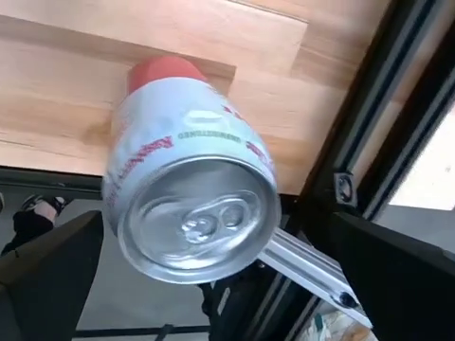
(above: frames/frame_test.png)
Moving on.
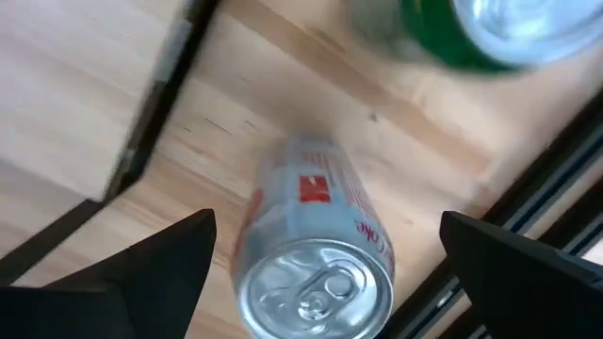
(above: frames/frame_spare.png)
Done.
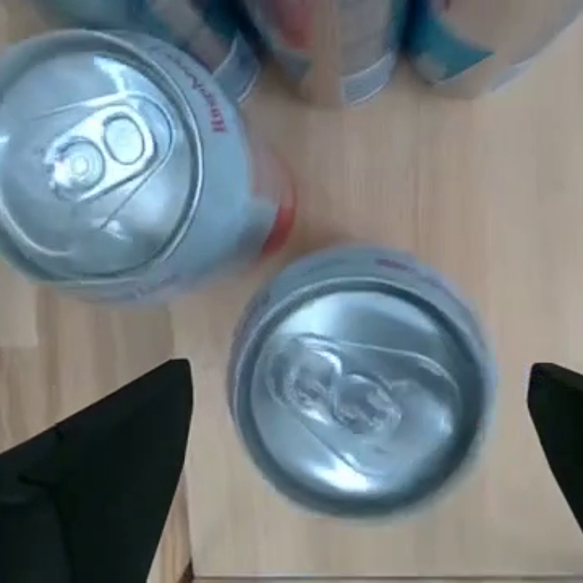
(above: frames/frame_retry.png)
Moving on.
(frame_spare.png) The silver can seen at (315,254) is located 0.6 inches from the end effector's fingertips.
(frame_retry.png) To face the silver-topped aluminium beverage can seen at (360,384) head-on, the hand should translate 0.1 inches to the left and 0.1 inches down.
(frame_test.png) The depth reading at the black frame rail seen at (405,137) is 9.6 inches.
